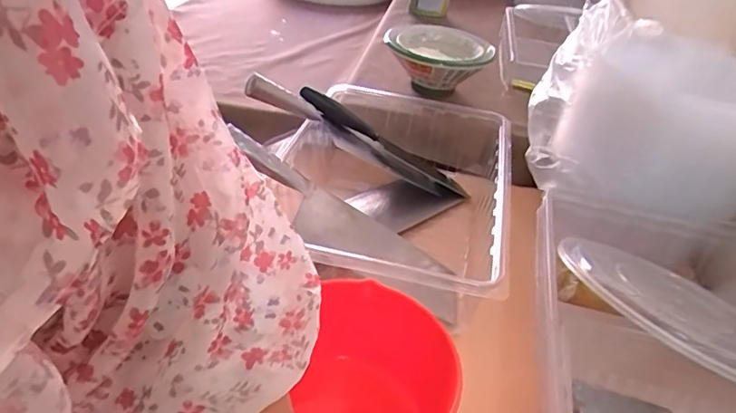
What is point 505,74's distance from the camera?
3.342ft

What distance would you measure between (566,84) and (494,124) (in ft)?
0.508

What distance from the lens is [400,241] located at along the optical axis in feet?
2.036

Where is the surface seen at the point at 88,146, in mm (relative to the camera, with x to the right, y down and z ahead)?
(-70, -15, 131)

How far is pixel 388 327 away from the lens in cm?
48.5

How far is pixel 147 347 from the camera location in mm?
242

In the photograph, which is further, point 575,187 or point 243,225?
point 575,187

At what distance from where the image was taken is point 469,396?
0.533 metres

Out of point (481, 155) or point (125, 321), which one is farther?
point (481, 155)

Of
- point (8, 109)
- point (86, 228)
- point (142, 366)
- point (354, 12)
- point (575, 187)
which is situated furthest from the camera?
point (354, 12)

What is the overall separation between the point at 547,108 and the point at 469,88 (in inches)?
14.86

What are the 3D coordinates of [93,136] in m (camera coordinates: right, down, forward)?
(-0.068, -0.018, 0.131)

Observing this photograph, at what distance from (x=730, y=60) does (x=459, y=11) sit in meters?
0.774

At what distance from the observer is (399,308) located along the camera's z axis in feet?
1.557

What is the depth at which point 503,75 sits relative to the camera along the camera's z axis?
1.009 meters

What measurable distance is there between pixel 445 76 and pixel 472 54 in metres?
0.100

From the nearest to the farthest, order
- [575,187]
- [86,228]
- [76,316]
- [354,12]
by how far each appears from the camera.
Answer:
[86,228] < [76,316] < [575,187] < [354,12]

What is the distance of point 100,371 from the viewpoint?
216mm

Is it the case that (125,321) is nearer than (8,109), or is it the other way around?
(8,109)

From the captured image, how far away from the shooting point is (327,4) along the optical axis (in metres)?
1.494

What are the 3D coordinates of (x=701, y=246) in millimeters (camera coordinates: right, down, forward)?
(389, 47, 613)

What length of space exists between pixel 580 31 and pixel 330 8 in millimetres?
996
